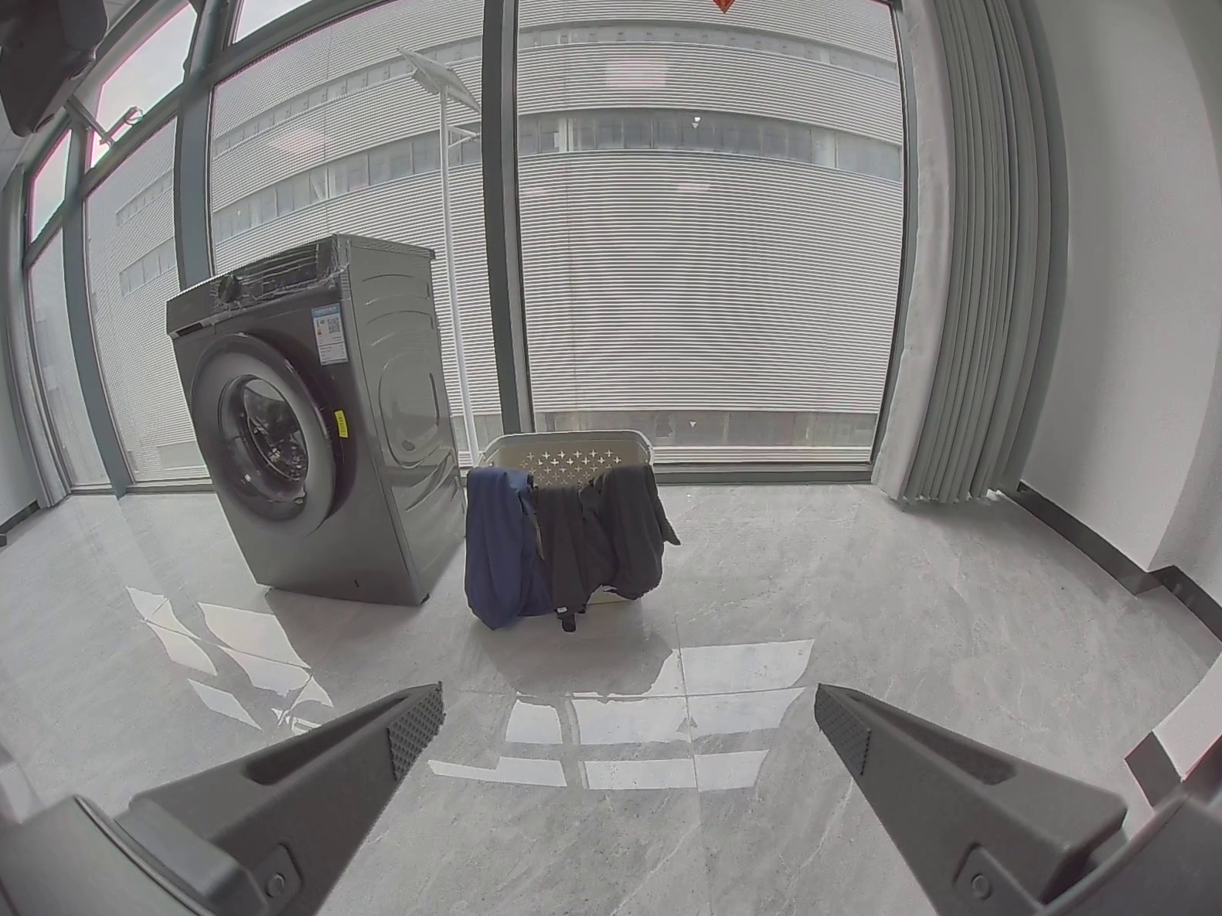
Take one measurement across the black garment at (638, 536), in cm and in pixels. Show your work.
Actual size: about 25.9 cm
Edges: (630, 464), (645, 592)
Size in pixels = sqrt((645 - 630)^2 + (592 - 464)^2) = 129 px
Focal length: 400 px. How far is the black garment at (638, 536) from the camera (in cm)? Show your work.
Depth = focal length * actual size / size in pixels = 400 * 25.9 / 129 = 80.3 cm
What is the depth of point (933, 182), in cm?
87.2
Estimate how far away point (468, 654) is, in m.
0.79
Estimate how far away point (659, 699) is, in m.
0.69
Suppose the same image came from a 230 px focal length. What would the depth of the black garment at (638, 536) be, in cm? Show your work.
Depth = focal length * actual size / size in pixels = 230 * 25.9 / 129 = 46.2 cm
